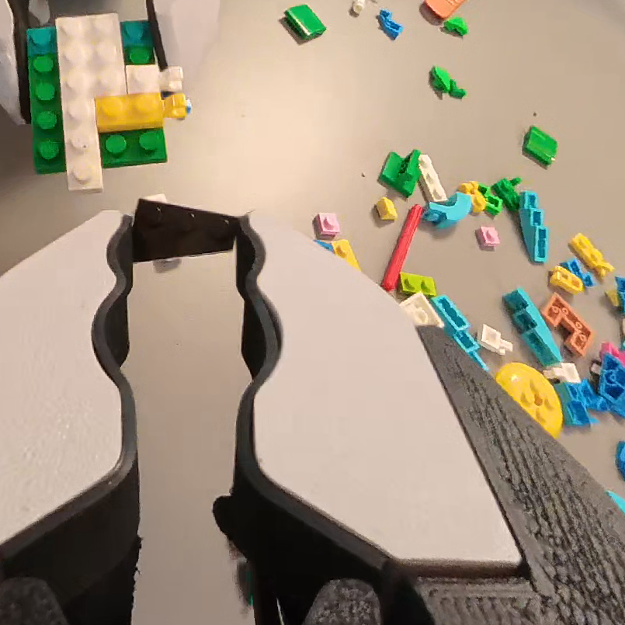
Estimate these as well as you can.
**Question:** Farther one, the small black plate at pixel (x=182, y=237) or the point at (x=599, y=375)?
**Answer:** The point at (x=599, y=375) is further away.

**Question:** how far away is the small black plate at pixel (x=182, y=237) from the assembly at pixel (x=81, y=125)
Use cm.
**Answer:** roughly 3.7 centimetres

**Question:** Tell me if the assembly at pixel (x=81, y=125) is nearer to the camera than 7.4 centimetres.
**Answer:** no

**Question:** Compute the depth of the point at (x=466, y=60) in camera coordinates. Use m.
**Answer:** The camera is 0.345 metres from the point at (x=466, y=60).

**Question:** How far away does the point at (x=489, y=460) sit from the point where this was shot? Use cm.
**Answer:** Its depth is about 8.0 centimetres.

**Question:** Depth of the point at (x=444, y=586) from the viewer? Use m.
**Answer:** Roughly 0.067 metres.

